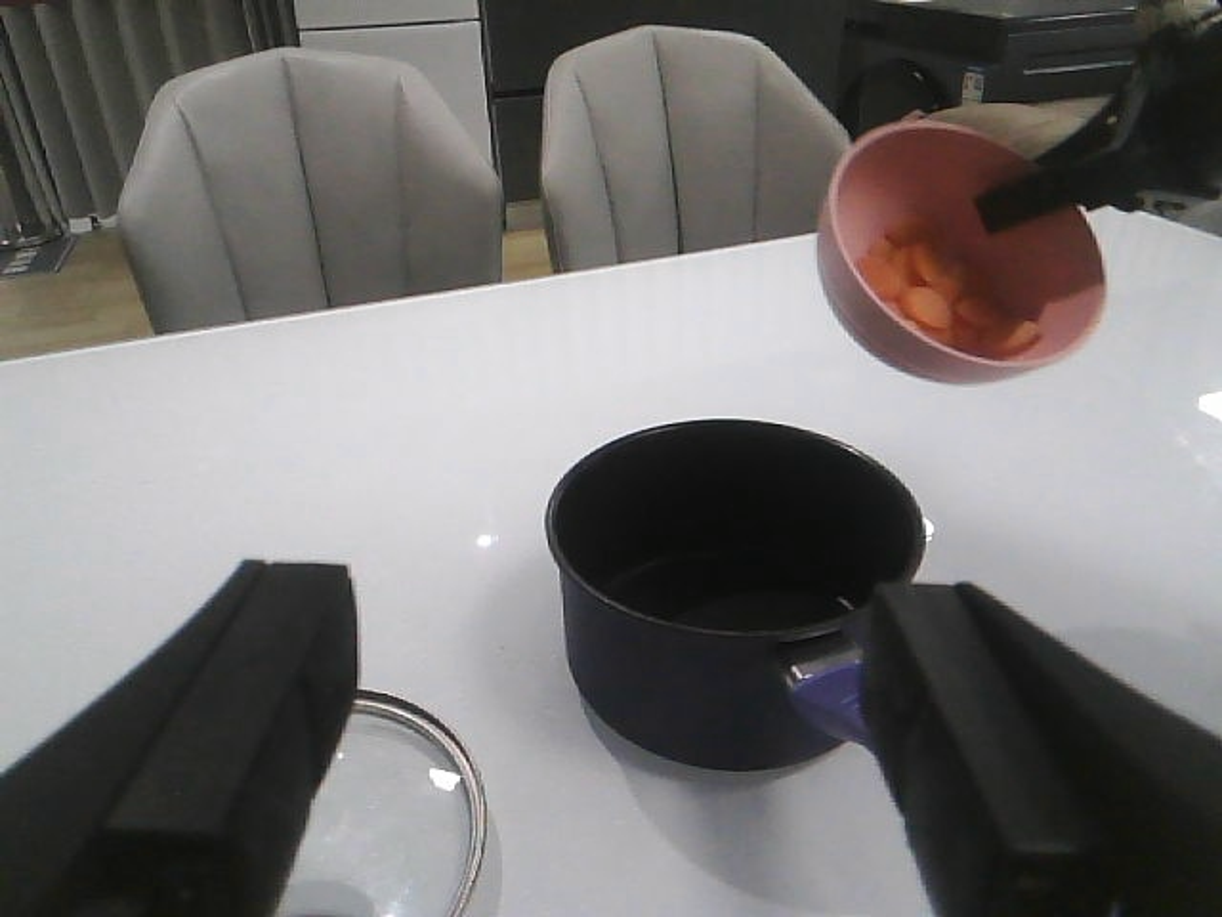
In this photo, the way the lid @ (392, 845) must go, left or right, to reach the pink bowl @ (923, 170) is right.
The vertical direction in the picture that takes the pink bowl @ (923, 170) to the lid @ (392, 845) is down.
